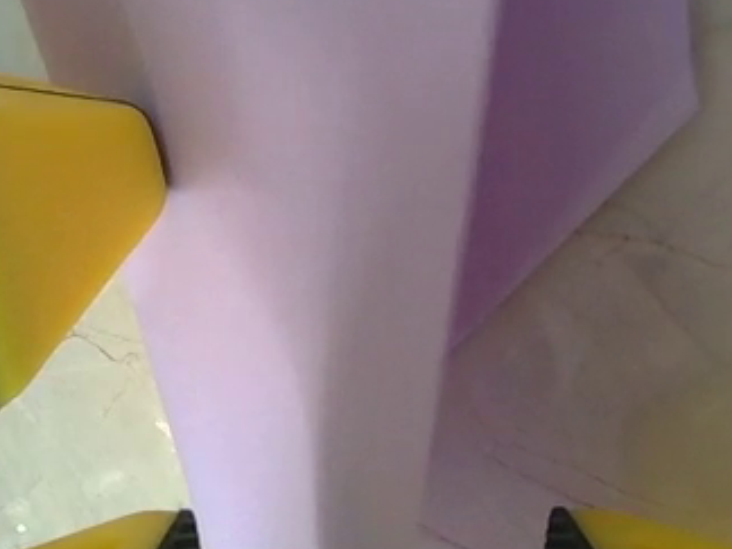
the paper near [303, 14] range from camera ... 9.5 cm.
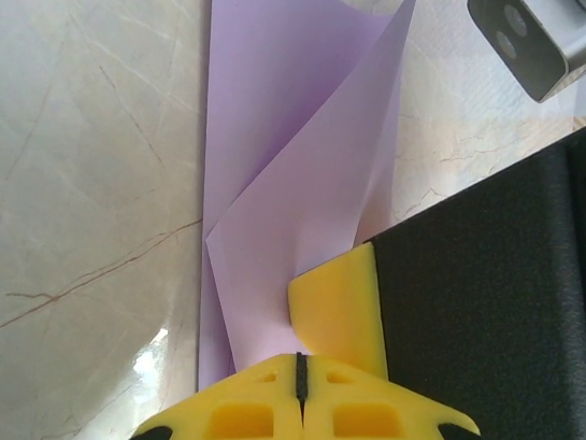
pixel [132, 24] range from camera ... 8.4 cm.
